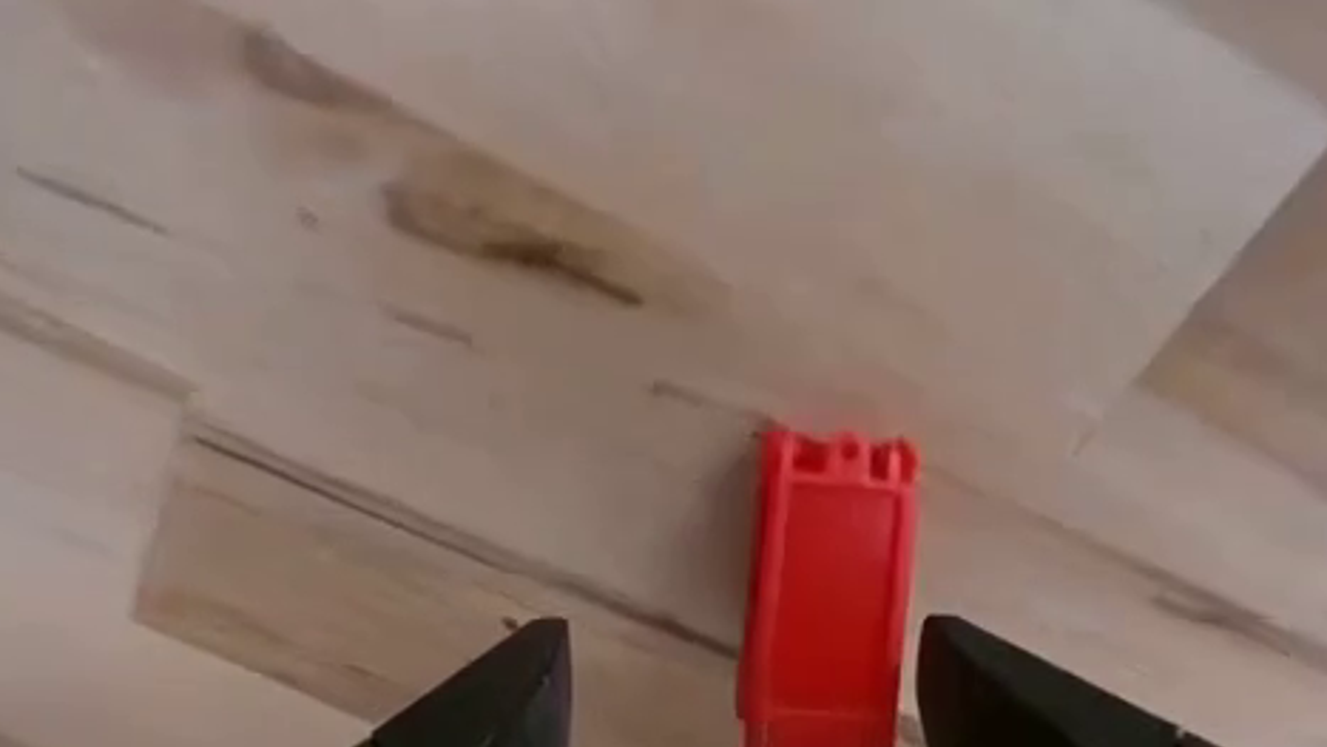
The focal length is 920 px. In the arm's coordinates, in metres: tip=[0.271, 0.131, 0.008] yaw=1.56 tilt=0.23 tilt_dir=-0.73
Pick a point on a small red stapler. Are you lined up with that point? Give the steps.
Small red stapler: pixel (828, 609)
Spot straight below the gripper: (762, 635)
Gap right in the image ≈ 0.007 m
Gap up in the image ≈ 0.003 m
Image right, in the arm's axes = (cos(yaw), sin(yaw)) = (cos(1.56), sin(1.56)) = (0.011, 1.000)
Image up, in the arm's axes = (-sin(yaw), cos(yaw)) = (-1.000, 0.011)
Move = gap right · image right + gap up · image up = 0.007 · (0.011, 1.000) + 0.003 · (-1.000, 0.011) = (-0.003, 0.007) m
Target = tip + move = (0.271, 0.131) + (-0.003, 0.007) = (0.268, 0.138) m
Length of the move = √((-0.003)² + 0.007²) = 0.008 m
Lined up (within 0.02 m)? 0.008 < 0.02, so yes
